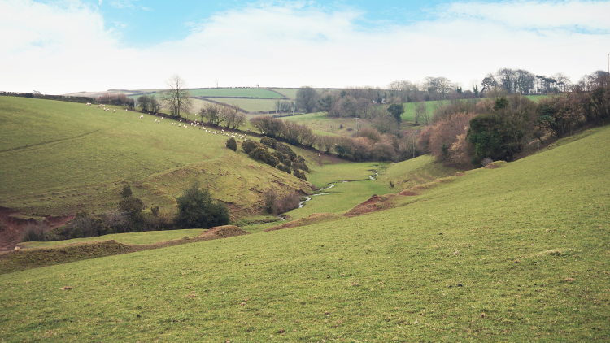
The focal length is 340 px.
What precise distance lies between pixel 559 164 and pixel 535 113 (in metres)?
28.4

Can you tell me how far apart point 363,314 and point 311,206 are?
46.6 m

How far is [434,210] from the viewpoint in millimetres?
27891

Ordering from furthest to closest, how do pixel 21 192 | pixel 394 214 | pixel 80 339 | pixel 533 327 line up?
pixel 21 192, pixel 394 214, pixel 80 339, pixel 533 327

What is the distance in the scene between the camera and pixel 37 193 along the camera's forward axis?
137 feet

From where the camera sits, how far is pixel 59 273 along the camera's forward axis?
19.4m

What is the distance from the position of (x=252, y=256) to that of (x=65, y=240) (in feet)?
74.0

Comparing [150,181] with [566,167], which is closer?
[566,167]

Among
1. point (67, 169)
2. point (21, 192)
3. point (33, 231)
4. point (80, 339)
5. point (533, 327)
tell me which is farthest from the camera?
point (67, 169)

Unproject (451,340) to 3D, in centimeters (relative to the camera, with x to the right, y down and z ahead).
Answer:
(393, 454, 912)

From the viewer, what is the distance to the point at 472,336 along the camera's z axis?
9.21 metres

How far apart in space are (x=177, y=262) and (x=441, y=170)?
6074 cm

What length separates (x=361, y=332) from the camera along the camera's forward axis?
1021cm

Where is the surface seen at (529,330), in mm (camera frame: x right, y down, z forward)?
(6022, 4258, 9133)

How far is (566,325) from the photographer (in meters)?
8.99

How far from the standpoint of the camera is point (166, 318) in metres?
12.4

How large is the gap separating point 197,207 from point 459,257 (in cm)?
3519

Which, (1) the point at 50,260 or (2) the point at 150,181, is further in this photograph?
(2) the point at 150,181

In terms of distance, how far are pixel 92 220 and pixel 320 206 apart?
107 feet

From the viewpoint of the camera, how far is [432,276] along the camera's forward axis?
13.8 metres

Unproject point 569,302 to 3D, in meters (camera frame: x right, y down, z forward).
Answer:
(7.78, 3.86, 10.02)

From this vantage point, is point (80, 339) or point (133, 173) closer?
point (80, 339)

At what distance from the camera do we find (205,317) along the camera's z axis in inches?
484
